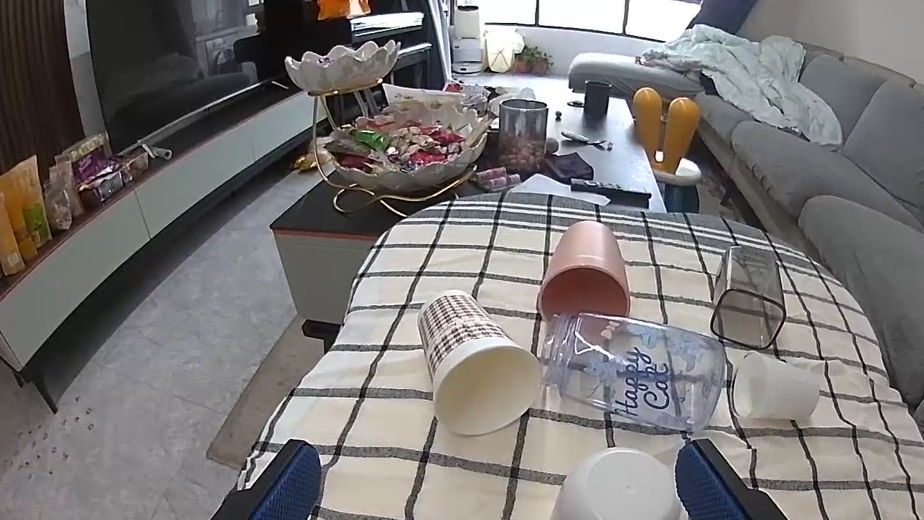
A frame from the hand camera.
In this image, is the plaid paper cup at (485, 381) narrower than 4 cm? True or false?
False
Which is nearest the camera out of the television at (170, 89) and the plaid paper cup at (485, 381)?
The plaid paper cup
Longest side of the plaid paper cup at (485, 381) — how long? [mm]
99 mm
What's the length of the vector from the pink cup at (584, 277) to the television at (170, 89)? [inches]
79.0 in
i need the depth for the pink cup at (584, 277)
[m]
0.338 m
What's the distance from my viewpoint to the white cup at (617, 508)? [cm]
19.0 cm
